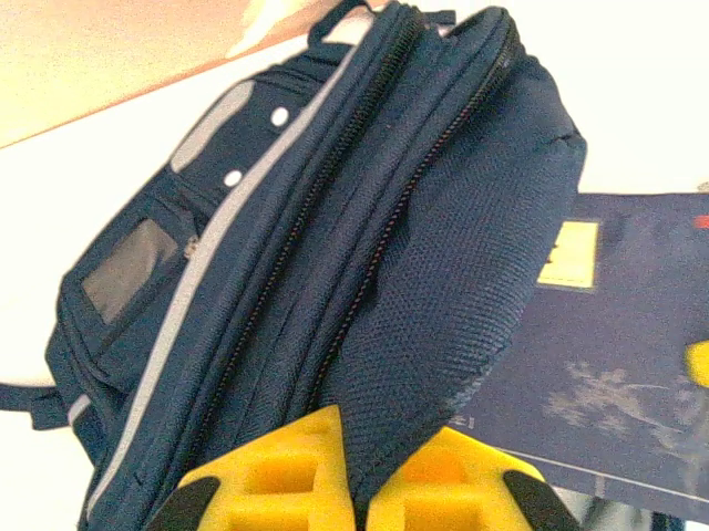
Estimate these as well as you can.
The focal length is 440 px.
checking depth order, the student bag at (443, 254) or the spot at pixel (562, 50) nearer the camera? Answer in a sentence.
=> Comparing the student bag at (443, 254) and the spot at pixel (562, 50), the smaller distance from the camera belongs to the student bag at (443, 254).
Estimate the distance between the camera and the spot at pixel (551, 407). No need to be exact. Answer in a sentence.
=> Looking through the camera, the spot at pixel (551, 407) is about 19 cm away.
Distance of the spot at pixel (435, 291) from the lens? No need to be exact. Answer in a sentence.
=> Measured from the camera, the spot at pixel (435, 291) is 8 cm away.
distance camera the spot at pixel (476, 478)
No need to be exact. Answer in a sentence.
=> From where the picture was taken, the spot at pixel (476, 478) is about 6 cm away.
